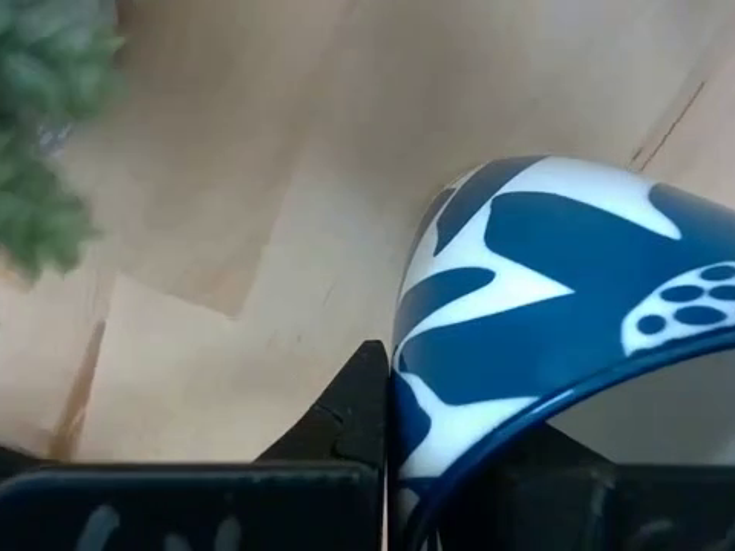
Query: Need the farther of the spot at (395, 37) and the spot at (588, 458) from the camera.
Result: The spot at (395, 37)
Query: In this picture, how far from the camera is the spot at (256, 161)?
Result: ~15.4 cm
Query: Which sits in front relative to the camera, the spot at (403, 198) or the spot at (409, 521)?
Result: The spot at (409, 521)
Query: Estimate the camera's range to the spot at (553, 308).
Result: ~7.0 cm
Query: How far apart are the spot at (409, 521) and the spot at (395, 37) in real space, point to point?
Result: ~12.2 cm
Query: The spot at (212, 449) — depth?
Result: ~21.0 cm
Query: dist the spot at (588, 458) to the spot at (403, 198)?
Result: ~10.9 cm
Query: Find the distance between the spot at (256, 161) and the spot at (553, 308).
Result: ~11.1 cm
